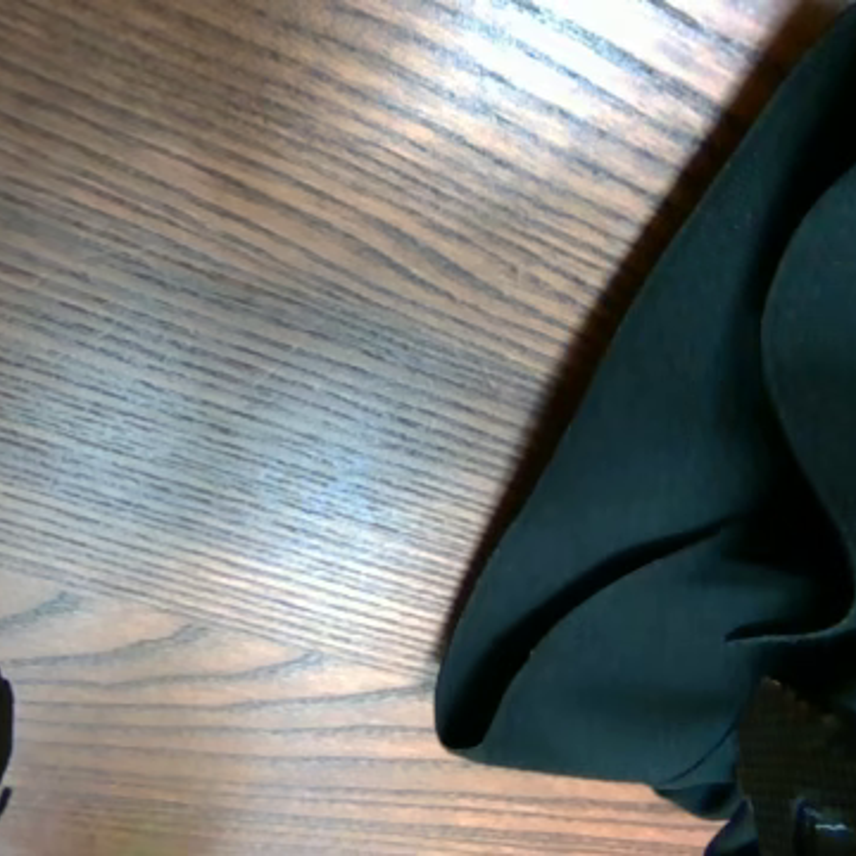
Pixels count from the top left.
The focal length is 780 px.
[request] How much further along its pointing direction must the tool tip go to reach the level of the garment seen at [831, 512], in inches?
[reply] approximately 3 inches
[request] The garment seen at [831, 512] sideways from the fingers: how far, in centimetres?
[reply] right by 10 centimetres
